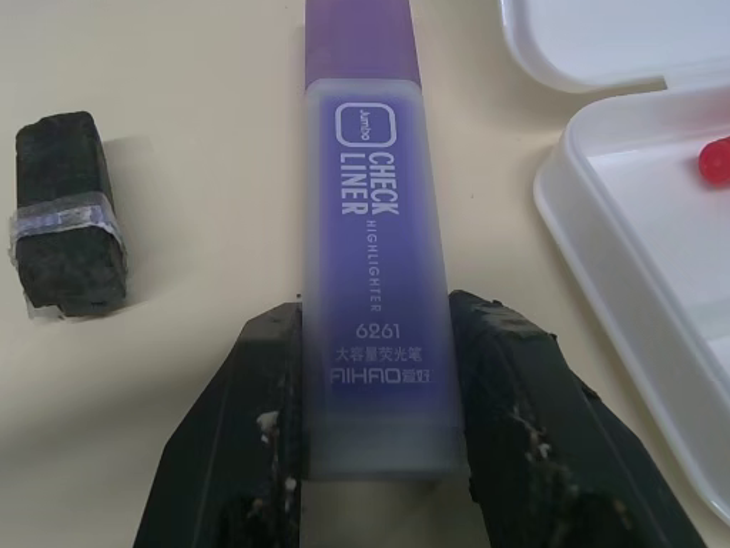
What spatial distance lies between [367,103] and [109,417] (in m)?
0.078

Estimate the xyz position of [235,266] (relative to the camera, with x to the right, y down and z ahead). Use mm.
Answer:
(-26, -2, 114)

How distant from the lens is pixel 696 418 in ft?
0.305

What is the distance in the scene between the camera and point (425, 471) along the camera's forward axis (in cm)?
8.2

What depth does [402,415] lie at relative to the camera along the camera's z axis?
8.4 centimetres

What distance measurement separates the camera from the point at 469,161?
0.431 ft

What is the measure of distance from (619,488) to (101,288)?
8.8 cm

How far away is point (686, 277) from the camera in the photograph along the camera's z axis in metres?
0.118

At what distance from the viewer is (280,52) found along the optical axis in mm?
147

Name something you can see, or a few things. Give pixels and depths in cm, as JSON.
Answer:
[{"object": "lavender highlighter", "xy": [371, 209], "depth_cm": 10.1}]

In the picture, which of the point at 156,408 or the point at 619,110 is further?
the point at 619,110

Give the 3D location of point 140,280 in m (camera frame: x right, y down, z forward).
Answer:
(-0.045, 0.001, 0.111)

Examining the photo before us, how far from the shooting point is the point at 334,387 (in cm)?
8.5

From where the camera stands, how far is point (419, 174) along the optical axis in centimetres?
10.7

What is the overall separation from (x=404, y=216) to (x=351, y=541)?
54 mm

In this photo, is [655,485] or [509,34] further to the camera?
[509,34]

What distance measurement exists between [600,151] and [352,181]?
0.064 meters

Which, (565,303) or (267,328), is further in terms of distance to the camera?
(565,303)
